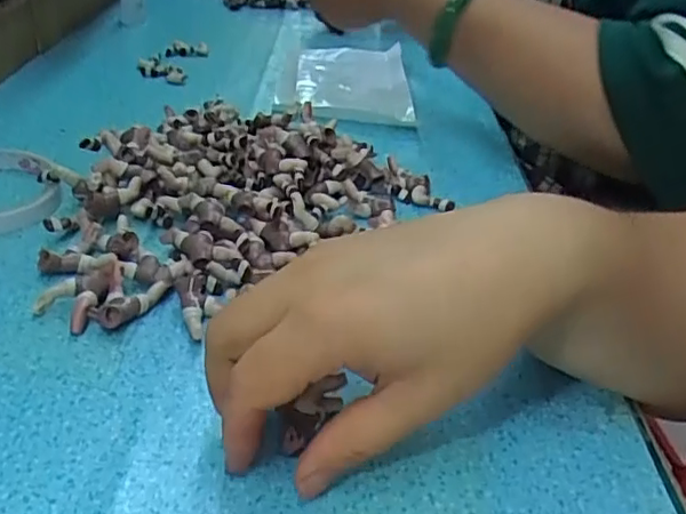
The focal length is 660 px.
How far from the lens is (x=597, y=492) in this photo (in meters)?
0.264

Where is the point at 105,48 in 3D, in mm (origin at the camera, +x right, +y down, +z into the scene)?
(-238, -209, 647)

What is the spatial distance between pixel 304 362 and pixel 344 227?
0.164m

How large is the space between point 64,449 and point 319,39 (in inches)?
21.75

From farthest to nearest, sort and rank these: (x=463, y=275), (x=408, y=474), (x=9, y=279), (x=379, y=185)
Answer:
(x=379, y=185), (x=9, y=279), (x=408, y=474), (x=463, y=275)

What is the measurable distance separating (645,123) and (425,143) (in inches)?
5.99

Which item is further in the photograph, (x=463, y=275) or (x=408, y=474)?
(x=408, y=474)

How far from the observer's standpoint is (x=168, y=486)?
23.9cm

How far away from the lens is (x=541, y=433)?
11.30 inches

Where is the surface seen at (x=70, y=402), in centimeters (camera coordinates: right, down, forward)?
(-11.2, 6.0, 26.4)

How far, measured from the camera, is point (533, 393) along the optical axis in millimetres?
304

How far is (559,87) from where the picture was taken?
454 millimetres

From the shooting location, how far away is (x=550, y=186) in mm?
606

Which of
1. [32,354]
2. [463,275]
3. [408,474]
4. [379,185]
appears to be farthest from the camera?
[379,185]

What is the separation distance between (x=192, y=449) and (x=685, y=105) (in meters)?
0.365

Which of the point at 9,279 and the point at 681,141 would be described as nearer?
the point at 9,279

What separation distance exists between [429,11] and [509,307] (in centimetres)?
46.7

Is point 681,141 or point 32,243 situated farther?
point 681,141

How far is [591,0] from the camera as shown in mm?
484

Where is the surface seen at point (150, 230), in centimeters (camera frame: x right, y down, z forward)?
(-11.1, -1.5, 37.2)

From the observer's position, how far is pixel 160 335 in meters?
0.305

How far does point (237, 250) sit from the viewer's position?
34.2 cm

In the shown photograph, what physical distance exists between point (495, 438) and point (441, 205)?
0.186 meters
